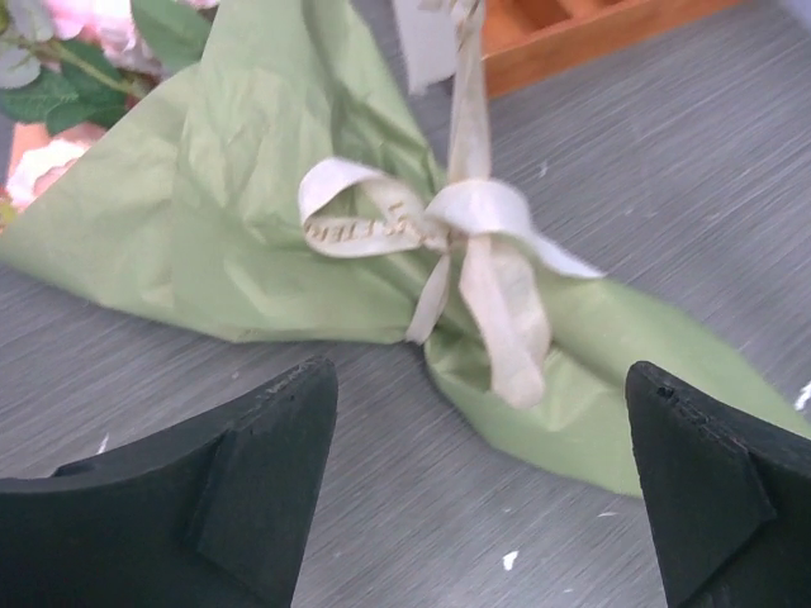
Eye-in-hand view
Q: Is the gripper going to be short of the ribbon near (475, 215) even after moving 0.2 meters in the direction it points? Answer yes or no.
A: no
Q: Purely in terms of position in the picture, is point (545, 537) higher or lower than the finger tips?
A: lower
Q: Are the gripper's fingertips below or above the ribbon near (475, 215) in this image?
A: below
